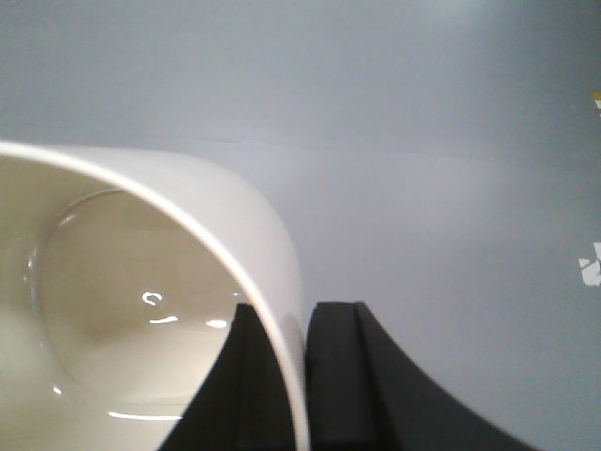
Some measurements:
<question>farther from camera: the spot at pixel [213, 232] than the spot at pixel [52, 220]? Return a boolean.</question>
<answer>false</answer>
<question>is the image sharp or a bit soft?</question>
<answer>It's a bit soft, with the nearby objects looking blurry.</answer>
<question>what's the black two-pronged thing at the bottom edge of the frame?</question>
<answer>the gripper's fingers</answer>
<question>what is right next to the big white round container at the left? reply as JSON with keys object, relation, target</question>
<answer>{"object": "black gripper fingers", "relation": "next to", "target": "white round container"}</answer>
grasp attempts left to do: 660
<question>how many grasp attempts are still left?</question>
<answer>There are 660 grasp attempts left.</answer>
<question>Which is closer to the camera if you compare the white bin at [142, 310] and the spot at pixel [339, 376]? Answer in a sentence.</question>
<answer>Out of the white bin at [142, 310] and the spot at pixel [339, 376], closest to the camera is the spot at pixel [339, 376].</answer>
